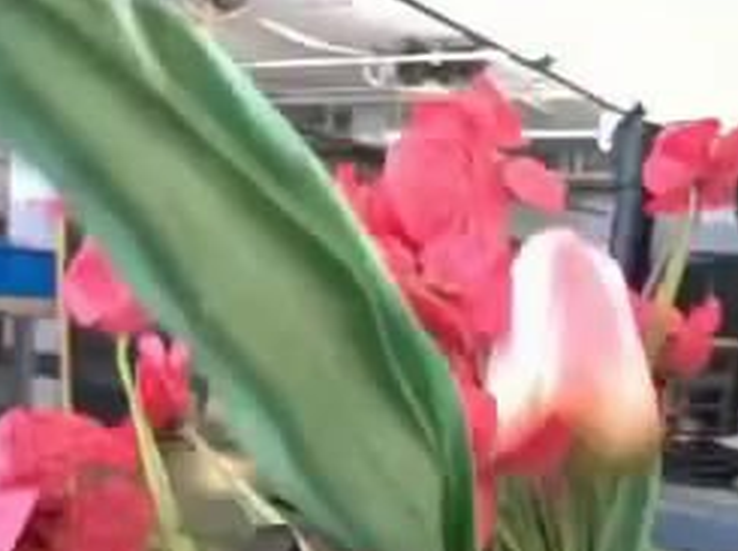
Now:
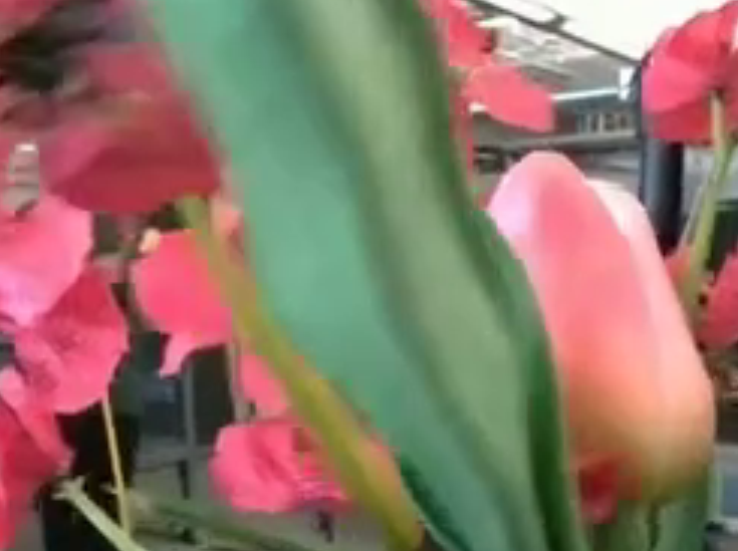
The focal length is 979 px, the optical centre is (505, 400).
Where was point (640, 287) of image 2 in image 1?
[613, 323]
